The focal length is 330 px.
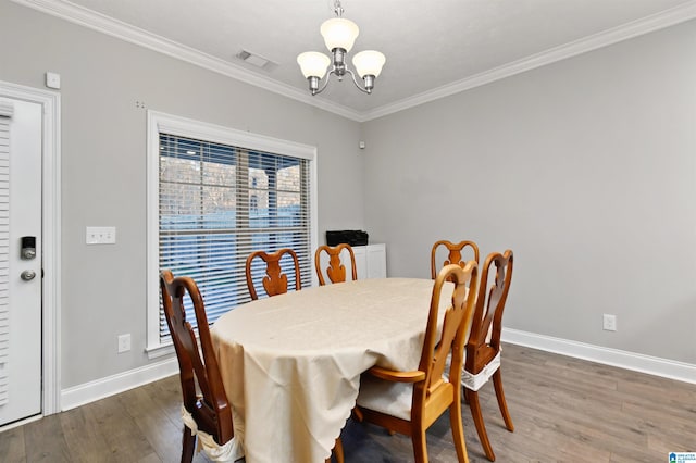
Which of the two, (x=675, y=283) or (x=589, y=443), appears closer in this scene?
(x=589, y=443)

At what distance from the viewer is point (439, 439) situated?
71.7 inches

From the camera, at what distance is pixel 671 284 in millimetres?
2541

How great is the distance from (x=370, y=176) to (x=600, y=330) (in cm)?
303

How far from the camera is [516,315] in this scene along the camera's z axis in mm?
3314

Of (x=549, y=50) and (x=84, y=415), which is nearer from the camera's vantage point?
(x=84, y=415)

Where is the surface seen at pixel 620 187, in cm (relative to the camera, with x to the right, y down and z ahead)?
(228, -37, 274)

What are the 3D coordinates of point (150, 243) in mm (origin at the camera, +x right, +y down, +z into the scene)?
(-1586, 101, 2635)

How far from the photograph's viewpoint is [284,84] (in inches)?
139

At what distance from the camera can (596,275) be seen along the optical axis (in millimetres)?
2859

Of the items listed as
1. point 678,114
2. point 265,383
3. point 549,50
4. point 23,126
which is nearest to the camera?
point 265,383

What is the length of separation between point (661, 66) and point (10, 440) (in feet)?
16.8

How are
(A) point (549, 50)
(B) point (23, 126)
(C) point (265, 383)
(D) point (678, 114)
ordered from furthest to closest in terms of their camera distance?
(A) point (549, 50), (D) point (678, 114), (B) point (23, 126), (C) point (265, 383)

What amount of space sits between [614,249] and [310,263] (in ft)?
9.64

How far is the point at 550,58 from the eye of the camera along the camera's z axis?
120 inches

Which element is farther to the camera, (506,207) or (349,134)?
(349,134)

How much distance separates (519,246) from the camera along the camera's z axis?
3.27m

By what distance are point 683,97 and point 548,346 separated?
2285 millimetres

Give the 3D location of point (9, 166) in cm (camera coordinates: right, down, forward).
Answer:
(-212, -40, 205)

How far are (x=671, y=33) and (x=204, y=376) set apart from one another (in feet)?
12.8

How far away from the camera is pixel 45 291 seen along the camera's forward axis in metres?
2.16

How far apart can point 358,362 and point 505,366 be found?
212 centimetres

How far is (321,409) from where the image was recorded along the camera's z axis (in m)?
1.17
